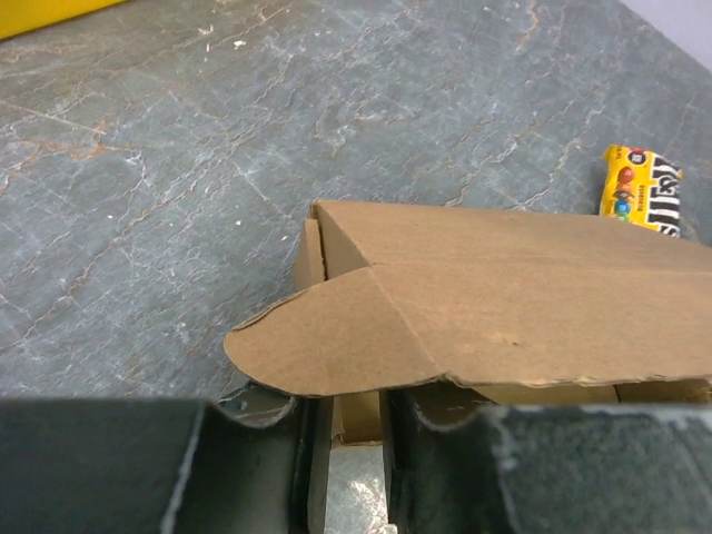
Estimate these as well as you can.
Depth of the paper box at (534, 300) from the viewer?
0.104 metres.
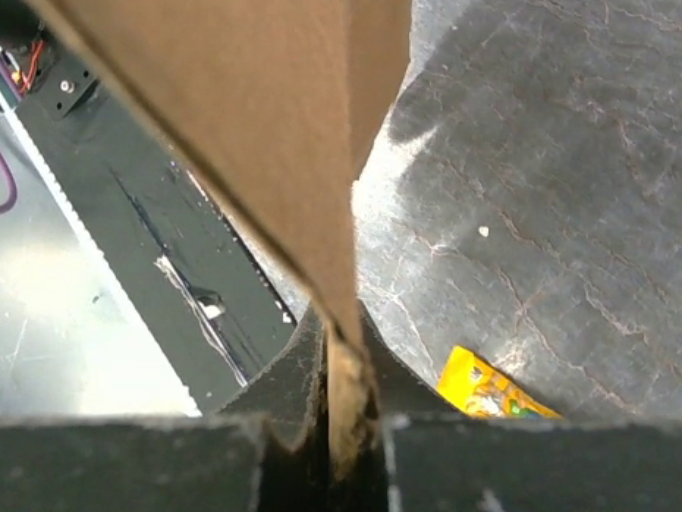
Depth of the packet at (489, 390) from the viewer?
0.368 metres.
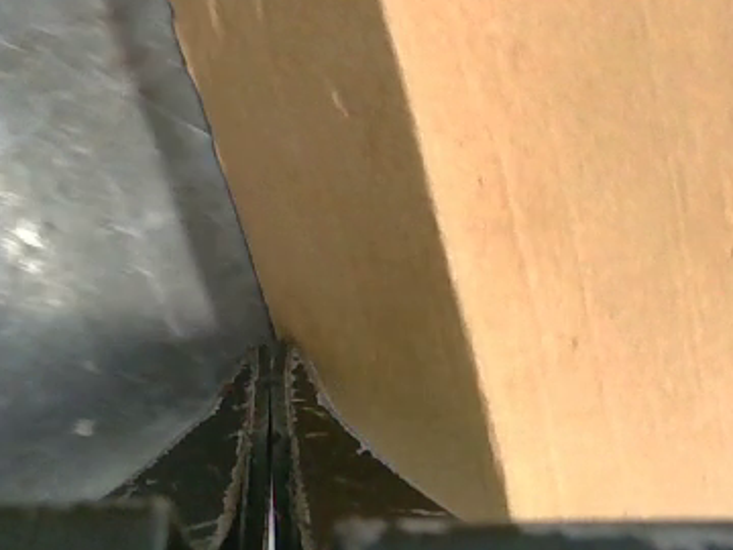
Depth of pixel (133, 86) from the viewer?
0.130 metres.
